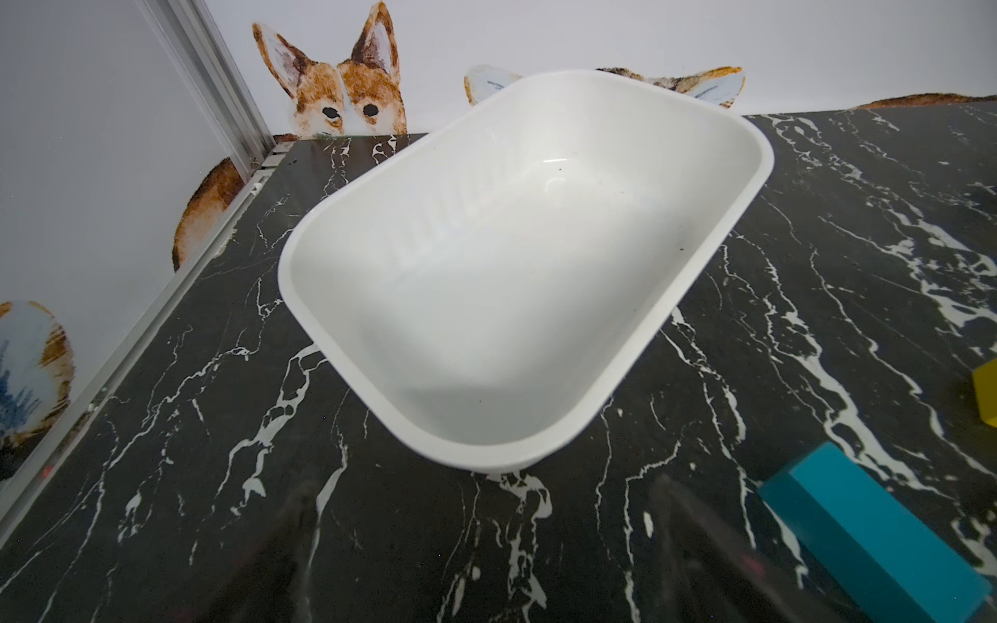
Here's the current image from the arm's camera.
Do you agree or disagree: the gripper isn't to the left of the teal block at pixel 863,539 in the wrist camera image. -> Disagree
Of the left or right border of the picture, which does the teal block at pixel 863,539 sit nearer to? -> Right
